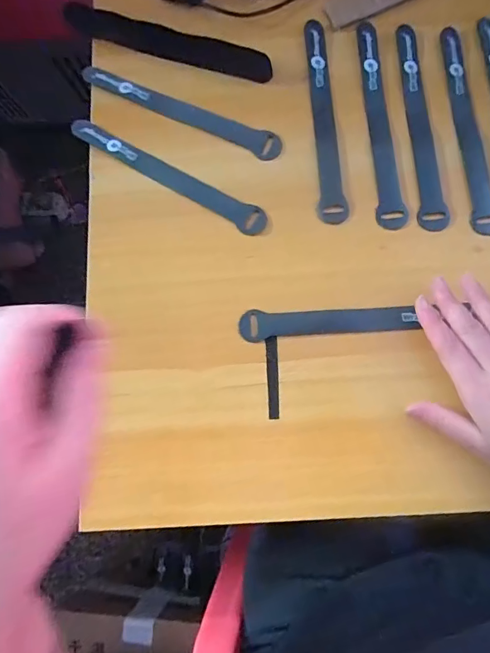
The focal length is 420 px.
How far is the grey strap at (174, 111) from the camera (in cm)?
39.3
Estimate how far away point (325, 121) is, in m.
0.383
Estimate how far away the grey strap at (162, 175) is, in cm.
37.5
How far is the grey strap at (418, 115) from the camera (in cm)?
37.8
